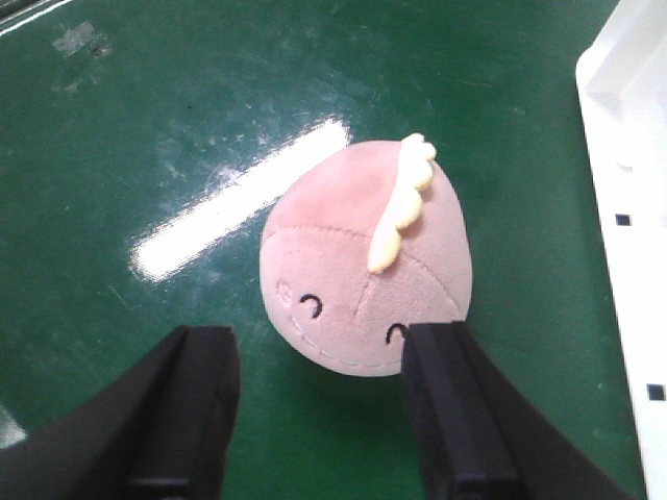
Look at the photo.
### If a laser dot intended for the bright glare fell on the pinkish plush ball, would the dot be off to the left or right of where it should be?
right

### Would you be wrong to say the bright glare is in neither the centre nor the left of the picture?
yes

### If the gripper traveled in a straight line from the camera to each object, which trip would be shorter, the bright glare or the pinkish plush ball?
the pinkish plush ball

